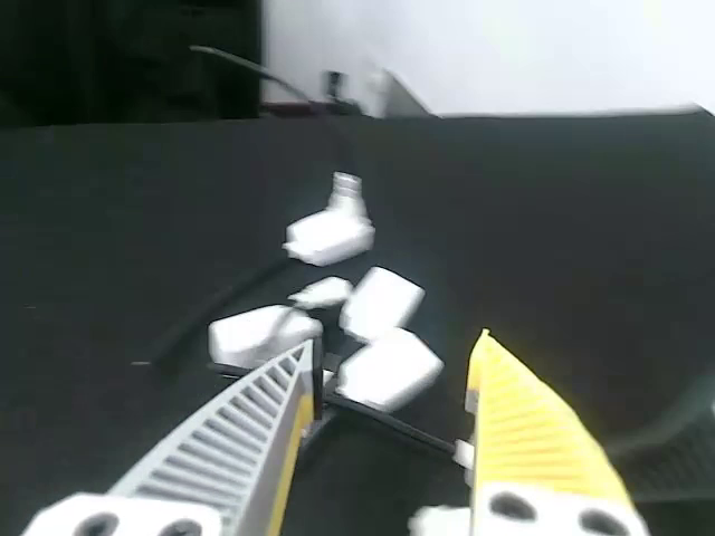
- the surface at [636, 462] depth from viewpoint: 283 mm
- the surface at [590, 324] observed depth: 353 mm
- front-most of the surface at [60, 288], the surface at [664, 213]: The surface at [60, 288]
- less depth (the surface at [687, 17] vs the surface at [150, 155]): The surface at [150, 155]
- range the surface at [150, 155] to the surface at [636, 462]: 396 mm
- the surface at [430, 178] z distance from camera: 449 mm
